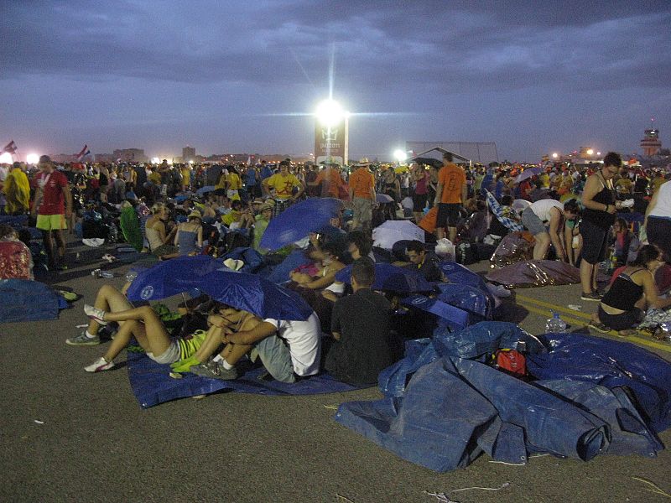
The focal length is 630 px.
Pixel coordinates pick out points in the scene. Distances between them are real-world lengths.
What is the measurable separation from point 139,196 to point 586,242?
1465cm

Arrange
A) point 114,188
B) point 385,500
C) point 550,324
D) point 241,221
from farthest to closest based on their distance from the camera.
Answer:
point 114,188 > point 241,221 > point 550,324 > point 385,500

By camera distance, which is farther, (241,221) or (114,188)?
(114,188)

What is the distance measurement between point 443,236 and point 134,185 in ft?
46.2

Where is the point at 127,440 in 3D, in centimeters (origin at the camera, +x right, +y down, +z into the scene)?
(-135, 123, 410)

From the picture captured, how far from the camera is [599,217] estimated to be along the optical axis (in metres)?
7.95

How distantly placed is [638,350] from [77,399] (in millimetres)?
4353

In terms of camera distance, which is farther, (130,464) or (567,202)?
(567,202)

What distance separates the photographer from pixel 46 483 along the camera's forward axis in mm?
3553

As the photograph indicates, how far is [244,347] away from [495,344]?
6.27 feet

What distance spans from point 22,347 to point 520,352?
4562 mm

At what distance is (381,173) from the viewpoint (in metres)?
29.2

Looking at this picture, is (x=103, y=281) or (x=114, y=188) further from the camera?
(x=114, y=188)

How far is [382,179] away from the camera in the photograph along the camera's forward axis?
25.0 m

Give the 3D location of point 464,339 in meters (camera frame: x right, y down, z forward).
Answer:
(0.95, 0.65, 4.66)

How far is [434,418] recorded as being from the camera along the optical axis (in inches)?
151

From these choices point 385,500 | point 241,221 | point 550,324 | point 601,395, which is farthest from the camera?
point 241,221

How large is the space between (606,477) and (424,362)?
1456 millimetres

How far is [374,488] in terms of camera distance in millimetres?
3535

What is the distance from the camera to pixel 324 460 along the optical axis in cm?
387

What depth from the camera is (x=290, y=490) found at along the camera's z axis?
3.53 m

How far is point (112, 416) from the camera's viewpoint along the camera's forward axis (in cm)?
447

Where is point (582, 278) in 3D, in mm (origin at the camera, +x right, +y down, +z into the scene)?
(3245, 358, 8266)
